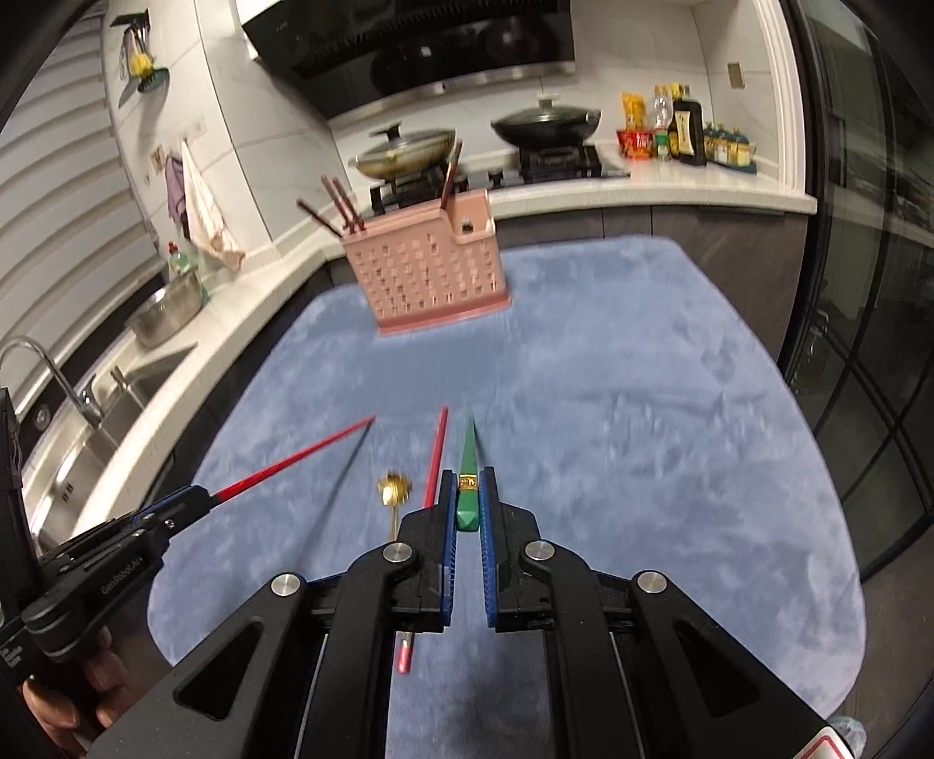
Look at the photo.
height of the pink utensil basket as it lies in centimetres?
14.7 centimetres
